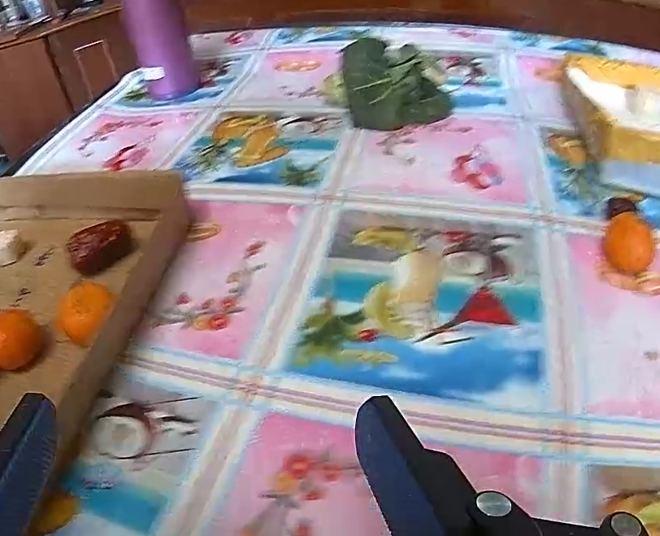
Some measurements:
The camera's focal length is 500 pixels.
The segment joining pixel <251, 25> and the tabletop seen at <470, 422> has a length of 50.9 in.
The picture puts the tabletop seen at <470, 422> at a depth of 7.9 in.
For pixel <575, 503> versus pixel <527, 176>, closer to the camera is pixel <575, 503>.
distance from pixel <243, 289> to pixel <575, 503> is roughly 7.8 in
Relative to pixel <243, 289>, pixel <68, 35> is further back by 37.7 in.
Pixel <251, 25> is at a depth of 48.9 in.
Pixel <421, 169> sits 13.7 in from the camera.
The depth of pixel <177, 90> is 19.4 in.
